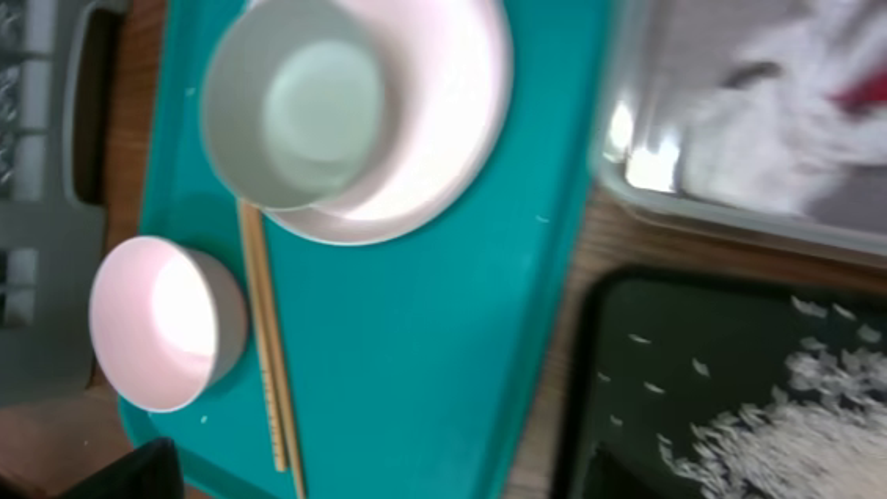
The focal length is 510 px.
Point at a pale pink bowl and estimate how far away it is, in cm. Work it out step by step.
Location: (167, 316)
Edge pixels: (102, 367), (224, 267)
Size in the image = √((224 - 102)² + (367 - 267)²) = 158 px
Real size ≈ 11.4 cm
Depth = focal length × real size / size in the image = 510 × 11.4 / 158 = 36.8 cm
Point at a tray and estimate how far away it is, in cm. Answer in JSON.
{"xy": [418, 314], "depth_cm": 31.6}
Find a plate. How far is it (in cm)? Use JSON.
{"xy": [441, 38], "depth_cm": 28.6}
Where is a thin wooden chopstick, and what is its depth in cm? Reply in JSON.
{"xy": [267, 327], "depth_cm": 35.9}
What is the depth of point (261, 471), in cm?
37.5
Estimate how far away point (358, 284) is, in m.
0.33
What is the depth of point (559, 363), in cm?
28.3
